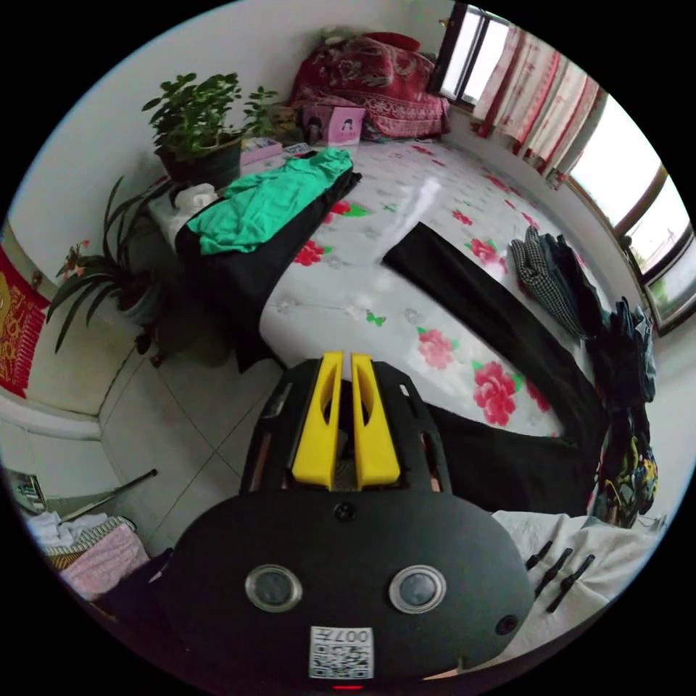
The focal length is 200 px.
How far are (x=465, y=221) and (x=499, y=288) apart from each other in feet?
0.98

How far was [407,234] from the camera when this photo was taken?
453 millimetres

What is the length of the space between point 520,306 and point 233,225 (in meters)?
0.75

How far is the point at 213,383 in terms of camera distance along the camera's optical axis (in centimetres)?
99.5

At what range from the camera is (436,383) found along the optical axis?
1.138 ft

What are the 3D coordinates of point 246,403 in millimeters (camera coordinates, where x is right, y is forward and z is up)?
(-556, 990, -269)

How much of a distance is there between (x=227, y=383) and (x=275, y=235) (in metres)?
0.90

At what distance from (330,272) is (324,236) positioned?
0.379 ft

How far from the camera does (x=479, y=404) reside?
13.56 inches

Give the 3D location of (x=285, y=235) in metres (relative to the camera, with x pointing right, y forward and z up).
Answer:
(-0.148, 0.409, 0.270)

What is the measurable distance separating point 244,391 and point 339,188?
1.02 meters

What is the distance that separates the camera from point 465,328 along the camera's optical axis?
15.61 inches

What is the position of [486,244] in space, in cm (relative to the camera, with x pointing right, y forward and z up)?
(44.3, 52.1, 35.3)

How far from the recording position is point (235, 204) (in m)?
0.38

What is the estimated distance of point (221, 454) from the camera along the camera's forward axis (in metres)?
0.89

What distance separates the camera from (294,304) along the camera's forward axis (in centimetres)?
35.6

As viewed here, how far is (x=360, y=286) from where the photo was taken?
0.39m

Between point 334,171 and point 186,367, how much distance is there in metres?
1.25
